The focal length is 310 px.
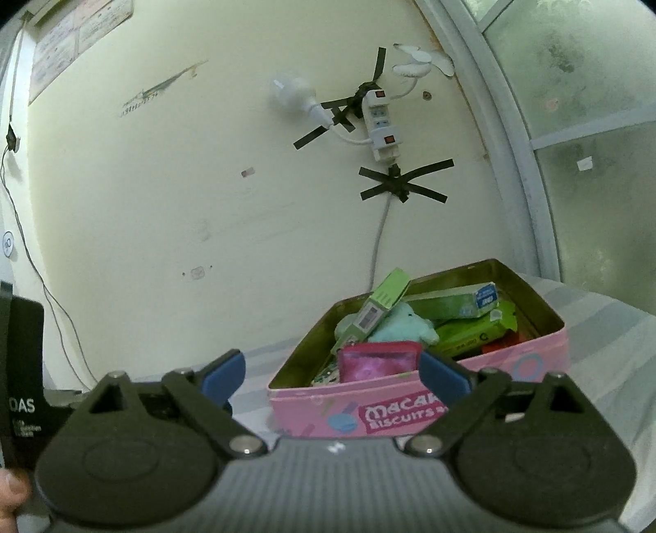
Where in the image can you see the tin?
[465, 367]

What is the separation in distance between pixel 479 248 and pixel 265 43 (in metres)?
0.718

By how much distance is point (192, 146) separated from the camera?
1.948 ft

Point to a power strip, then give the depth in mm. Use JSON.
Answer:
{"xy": [381, 126], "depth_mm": 565}

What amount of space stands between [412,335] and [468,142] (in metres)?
0.541

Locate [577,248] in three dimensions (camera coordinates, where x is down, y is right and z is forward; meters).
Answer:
(-0.070, 0.463, 0.446)

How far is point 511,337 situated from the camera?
0.289 meters

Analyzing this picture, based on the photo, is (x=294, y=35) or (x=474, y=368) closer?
(x=474, y=368)

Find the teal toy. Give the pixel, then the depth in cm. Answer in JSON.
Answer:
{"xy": [408, 324], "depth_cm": 32.6}

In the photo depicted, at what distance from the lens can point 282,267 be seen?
657 mm

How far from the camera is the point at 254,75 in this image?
568 mm

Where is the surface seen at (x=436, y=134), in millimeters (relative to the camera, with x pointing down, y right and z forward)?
(-345, 232, 610)

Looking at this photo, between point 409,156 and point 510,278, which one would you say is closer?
point 510,278

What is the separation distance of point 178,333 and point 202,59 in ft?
2.267

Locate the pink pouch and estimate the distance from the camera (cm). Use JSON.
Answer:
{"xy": [379, 361], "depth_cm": 29.2}

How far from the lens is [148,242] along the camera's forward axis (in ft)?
2.071

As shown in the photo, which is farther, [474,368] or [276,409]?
[276,409]

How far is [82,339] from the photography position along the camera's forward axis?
2.188 feet

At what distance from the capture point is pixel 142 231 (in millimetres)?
625

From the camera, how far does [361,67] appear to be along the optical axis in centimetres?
57.5

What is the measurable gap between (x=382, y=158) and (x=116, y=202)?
0.652 metres
